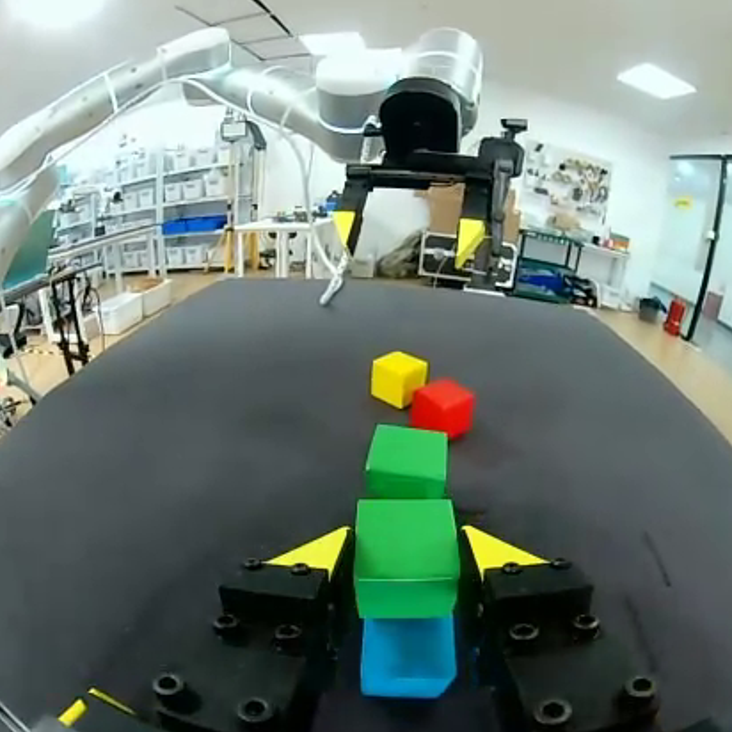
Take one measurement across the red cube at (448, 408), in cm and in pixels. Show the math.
True size ≈ 4.1 cm
Opposite edges: (413, 403), (473, 413)
Apparent size = √((473 - 413)² + (413 - 403)²) = 61 px
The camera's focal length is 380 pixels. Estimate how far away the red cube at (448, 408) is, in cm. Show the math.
Depth = focal length × true size / apparent size = 380 × 4.1 / 61 = 25.5 cm
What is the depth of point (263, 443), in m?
0.23
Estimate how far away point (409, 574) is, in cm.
9.4
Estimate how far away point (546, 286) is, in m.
3.88
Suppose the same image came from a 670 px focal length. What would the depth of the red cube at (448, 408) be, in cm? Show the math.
Depth = focal length × true size / apparent size = 670 × 4.1 / 61 = 45.0 cm
